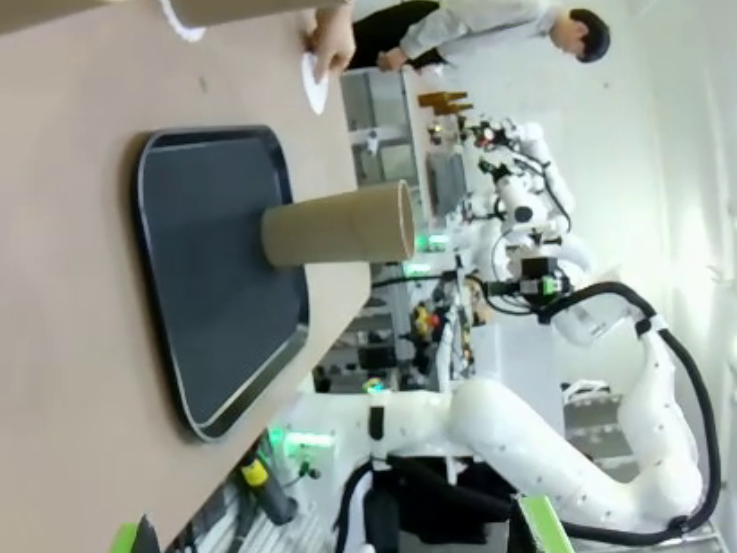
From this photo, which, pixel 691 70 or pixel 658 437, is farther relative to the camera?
pixel 691 70

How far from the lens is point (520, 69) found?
16.645 feet

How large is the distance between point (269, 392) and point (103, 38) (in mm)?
399

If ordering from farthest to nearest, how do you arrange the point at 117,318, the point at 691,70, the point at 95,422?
the point at 691,70
the point at 117,318
the point at 95,422

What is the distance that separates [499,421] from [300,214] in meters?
0.47

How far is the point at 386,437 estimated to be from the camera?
1.04 metres

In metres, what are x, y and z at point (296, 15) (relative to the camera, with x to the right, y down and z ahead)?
(-0.101, -0.393, 0.930)

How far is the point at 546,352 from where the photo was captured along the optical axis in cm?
263.9

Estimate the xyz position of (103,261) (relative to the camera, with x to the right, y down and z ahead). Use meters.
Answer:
(-0.181, -0.011, 0.424)

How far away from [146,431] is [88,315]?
0.10 meters

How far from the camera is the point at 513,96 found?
5.13 meters

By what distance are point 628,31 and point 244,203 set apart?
4.93 metres

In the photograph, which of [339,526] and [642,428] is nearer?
[642,428]

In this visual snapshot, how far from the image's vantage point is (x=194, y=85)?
58.3cm

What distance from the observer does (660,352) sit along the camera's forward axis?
3.548 ft

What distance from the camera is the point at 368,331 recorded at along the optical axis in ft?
9.01

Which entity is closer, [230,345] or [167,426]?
[167,426]

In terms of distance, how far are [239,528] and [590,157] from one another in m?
4.72

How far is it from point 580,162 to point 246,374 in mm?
4852

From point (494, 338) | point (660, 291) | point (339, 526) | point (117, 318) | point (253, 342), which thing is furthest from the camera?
point (660, 291)

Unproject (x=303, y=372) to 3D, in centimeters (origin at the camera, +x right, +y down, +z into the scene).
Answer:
(-7.8, 11.7, 79.1)

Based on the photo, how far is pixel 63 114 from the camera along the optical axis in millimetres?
391

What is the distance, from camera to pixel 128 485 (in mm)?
420
